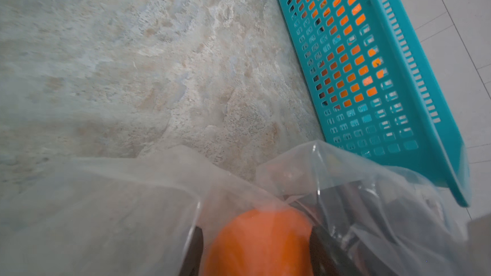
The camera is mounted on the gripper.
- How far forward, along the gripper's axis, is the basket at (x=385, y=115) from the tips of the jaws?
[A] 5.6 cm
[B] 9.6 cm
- B
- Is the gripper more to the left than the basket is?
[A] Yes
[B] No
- A
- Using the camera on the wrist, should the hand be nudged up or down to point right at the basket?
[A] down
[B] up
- B
